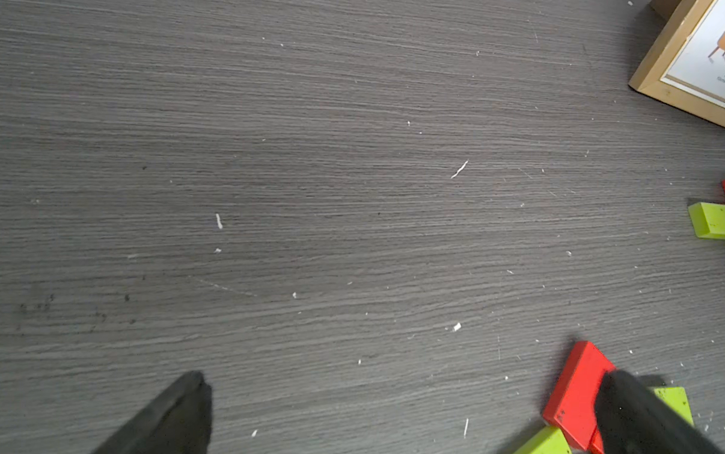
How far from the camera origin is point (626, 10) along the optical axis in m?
0.45

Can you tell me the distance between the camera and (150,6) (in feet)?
1.03

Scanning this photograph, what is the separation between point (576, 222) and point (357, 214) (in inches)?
7.64

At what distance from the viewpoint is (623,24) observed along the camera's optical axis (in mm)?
440

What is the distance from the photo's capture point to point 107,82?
0.29 meters

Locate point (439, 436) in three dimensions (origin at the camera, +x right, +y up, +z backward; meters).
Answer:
(0.050, -0.122, -0.271)

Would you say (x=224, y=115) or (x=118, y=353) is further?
(x=224, y=115)

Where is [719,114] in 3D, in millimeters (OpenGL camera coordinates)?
(400, 117, -405)

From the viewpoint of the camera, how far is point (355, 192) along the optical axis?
0.998 feet

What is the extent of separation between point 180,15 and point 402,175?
21.4cm

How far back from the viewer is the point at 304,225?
0.29 metres

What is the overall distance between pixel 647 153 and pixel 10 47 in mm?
542

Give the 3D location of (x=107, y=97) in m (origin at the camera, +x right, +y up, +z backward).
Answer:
(-0.175, 0.085, -0.286)

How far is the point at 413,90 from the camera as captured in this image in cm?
34.3

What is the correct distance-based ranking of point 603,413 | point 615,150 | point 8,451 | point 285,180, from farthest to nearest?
1. point 615,150
2. point 285,180
3. point 8,451
4. point 603,413

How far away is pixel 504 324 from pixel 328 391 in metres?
0.13

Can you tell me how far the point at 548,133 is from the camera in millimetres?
363

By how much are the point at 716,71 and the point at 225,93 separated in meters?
0.49

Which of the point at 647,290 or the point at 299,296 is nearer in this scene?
the point at 299,296

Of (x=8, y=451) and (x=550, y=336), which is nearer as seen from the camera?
(x=8, y=451)

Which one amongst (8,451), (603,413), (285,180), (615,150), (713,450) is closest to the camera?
(713,450)

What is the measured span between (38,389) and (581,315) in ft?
1.15

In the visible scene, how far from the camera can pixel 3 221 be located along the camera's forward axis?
0.25 meters
